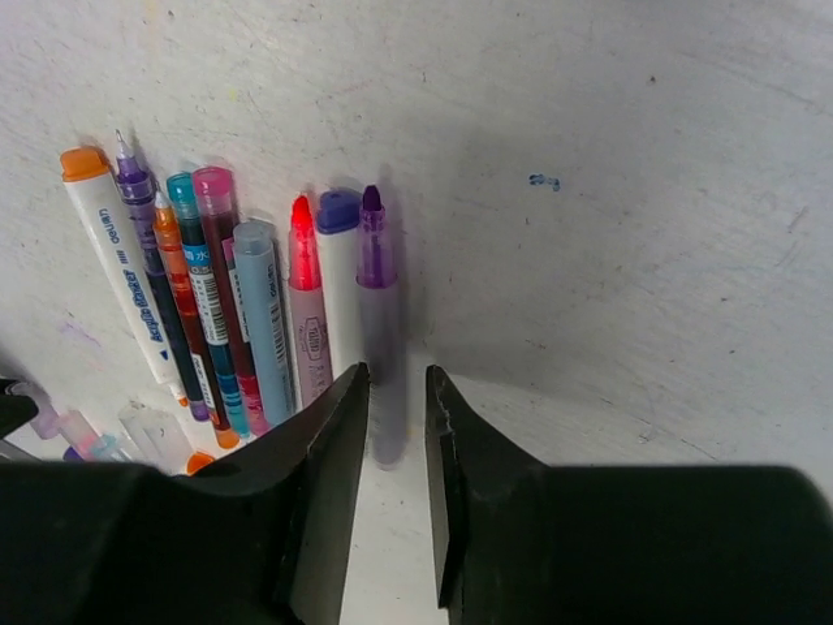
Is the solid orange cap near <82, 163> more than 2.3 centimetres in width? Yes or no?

no

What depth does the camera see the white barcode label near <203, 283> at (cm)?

roughly 16.1 centimetres

